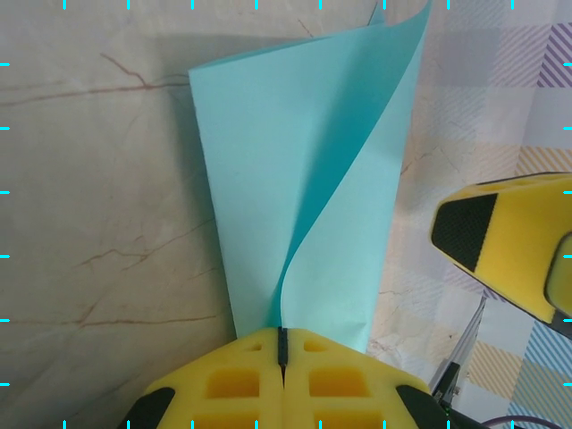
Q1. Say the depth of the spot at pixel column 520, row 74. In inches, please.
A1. roughly 13.6 inches

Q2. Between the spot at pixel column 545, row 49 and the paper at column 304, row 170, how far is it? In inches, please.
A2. roughly 21.6 inches

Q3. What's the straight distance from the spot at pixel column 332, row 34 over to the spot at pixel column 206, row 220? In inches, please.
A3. roughly 2.3 inches

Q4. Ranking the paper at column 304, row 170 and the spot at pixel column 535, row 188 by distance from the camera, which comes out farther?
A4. the spot at pixel column 535, row 188

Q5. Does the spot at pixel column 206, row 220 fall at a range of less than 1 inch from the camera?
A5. nope

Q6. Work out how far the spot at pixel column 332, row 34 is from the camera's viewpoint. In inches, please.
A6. roughly 3.5 inches

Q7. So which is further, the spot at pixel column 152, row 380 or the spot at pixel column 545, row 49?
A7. the spot at pixel column 545, row 49

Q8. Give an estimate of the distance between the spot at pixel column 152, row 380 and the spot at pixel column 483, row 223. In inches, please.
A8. roughly 4.5 inches

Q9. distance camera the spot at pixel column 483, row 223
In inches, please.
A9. roughly 4.8 inches

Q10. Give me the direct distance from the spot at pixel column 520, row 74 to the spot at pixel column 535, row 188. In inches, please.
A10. roughly 11.9 inches

